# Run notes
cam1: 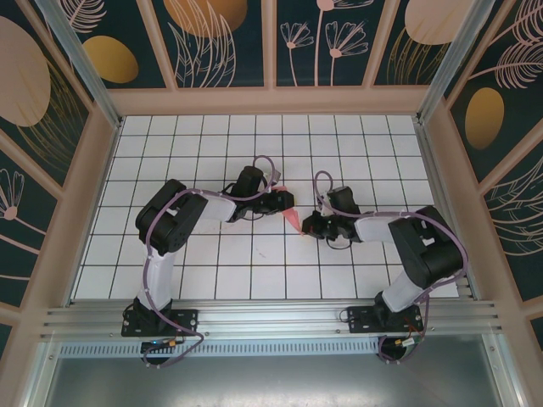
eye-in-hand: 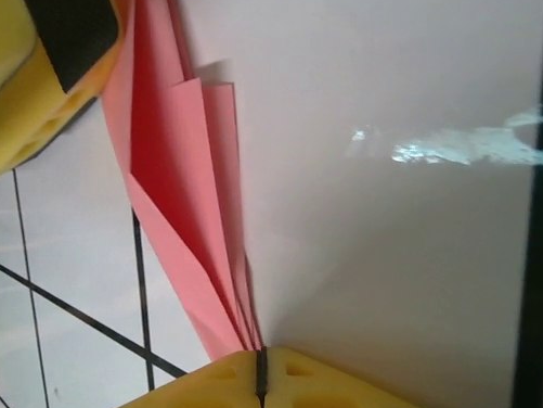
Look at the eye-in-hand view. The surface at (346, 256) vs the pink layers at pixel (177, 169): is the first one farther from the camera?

no

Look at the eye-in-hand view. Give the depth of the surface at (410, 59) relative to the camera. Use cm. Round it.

7

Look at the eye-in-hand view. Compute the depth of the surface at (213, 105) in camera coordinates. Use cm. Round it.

9

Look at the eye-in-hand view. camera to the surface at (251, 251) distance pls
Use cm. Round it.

9

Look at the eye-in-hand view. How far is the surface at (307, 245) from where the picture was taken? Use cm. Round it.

8

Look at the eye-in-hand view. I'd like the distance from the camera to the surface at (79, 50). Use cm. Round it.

10

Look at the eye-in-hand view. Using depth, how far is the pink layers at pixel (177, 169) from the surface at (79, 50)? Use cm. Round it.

3

